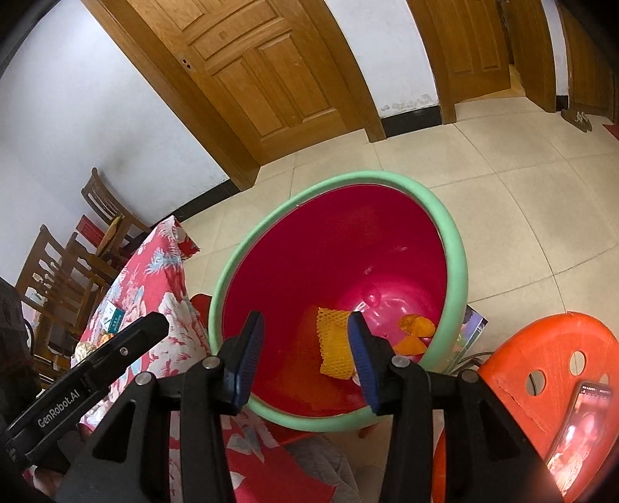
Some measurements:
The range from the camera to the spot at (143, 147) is 118.6 cm.
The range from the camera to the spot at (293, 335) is 34.1 cm.
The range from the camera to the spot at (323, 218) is 28.8 cm.
